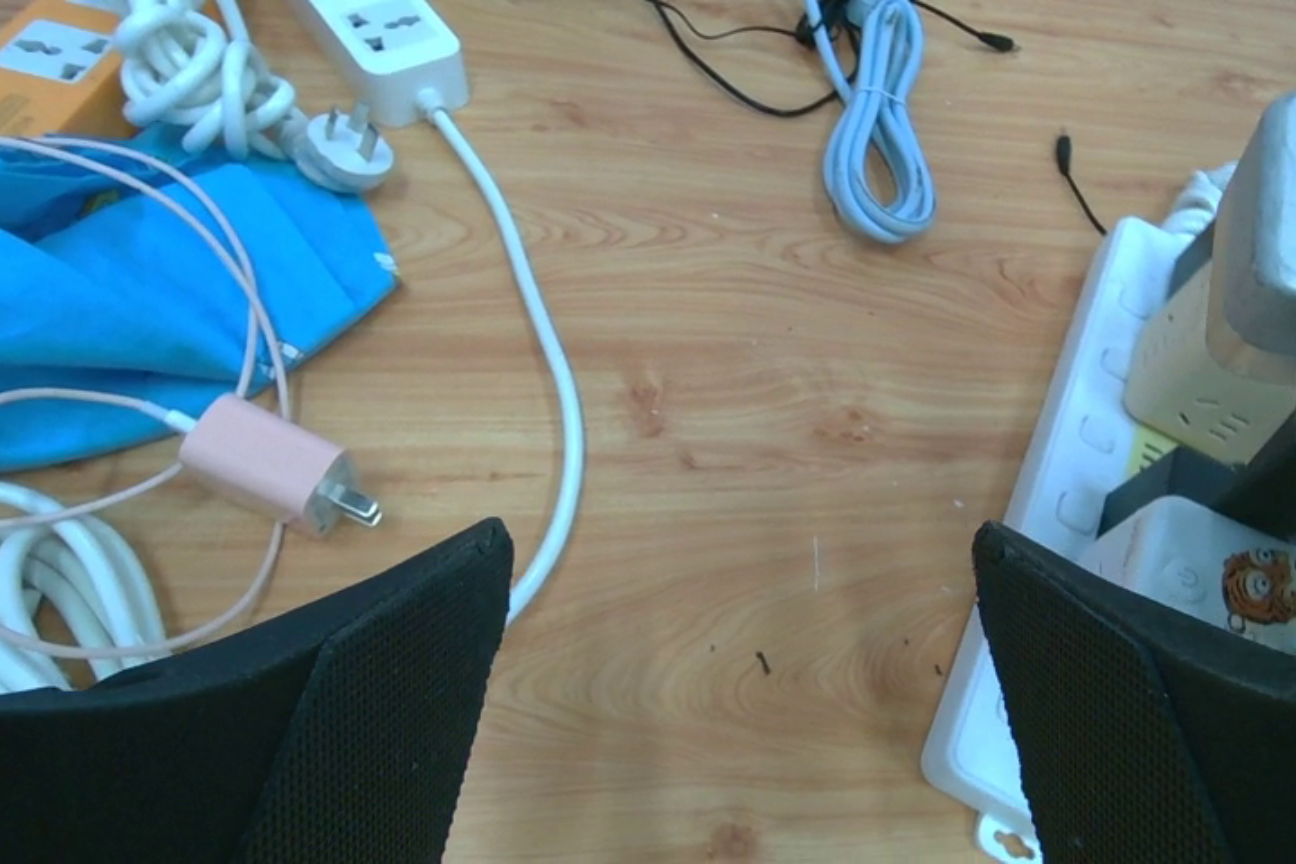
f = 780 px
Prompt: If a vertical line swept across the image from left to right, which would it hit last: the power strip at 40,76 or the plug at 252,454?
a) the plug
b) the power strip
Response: a) the plug

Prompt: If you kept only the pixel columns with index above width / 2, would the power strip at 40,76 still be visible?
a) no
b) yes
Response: a) no

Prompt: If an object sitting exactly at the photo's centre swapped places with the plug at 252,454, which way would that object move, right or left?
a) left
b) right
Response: a) left

